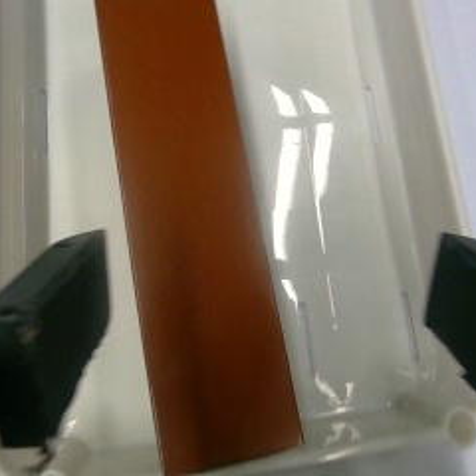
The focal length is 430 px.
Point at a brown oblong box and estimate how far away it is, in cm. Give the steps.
Position in the image: (219, 371)
Edge pixels: (129, 239), (257, 215)
Apparent span = √((257 − 129)² + (239 − 215)²) = 130 px
Actual span ≈ 4.7 cm
Depth = focal length × actual span ÷ apparent span = 430 × 4.7 ÷ 130 = 15.5 cm
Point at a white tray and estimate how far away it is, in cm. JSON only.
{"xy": [330, 60], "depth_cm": 24.1}
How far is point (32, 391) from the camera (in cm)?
6.5
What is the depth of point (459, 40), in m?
0.261
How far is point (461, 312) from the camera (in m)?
0.084
